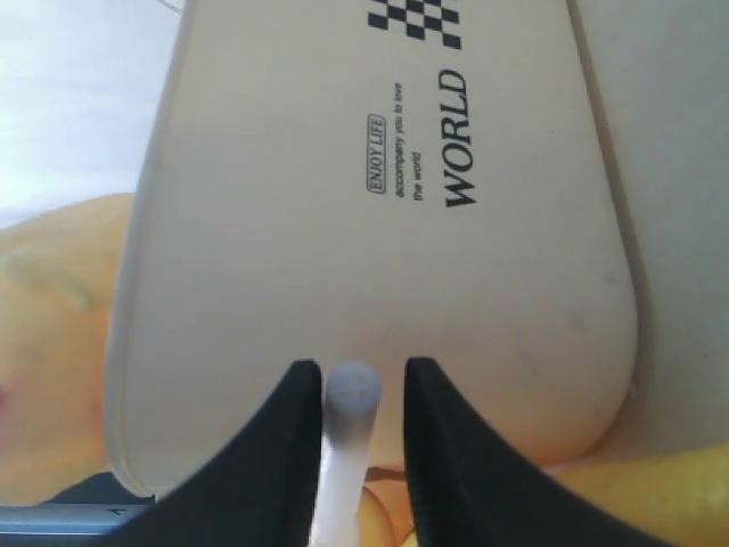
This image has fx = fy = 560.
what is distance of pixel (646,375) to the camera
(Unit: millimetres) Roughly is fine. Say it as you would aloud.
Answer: One hundred sixty-five millimetres.
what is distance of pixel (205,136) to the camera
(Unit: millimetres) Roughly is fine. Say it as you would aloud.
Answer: One hundred forty-five millimetres.
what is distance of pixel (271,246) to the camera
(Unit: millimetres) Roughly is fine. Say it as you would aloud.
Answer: One hundred thirty-eight millimetres.
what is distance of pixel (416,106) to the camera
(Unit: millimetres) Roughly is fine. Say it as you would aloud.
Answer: One hundred seventy-four millimetres.
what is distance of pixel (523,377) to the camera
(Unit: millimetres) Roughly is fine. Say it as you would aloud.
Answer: One hundred fifty-four millimetres.
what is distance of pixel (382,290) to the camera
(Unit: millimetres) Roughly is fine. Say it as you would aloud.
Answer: One hundred forty-four millimetres.
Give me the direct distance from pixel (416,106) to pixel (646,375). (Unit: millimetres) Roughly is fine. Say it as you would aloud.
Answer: One hundred five millimetres.
